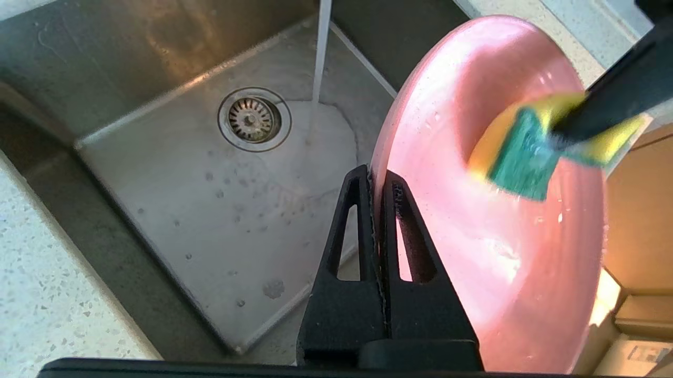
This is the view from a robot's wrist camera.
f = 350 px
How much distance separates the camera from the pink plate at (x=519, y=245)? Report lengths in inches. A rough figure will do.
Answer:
About 8 in from the camera.
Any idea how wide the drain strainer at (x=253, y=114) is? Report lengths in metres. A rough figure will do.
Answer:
roughly 0.12 m
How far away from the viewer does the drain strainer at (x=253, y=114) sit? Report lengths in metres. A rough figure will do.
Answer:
Somewhere near 0.57 m.
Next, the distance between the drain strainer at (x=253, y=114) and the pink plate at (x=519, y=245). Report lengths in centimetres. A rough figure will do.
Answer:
It comes to 47 cm.
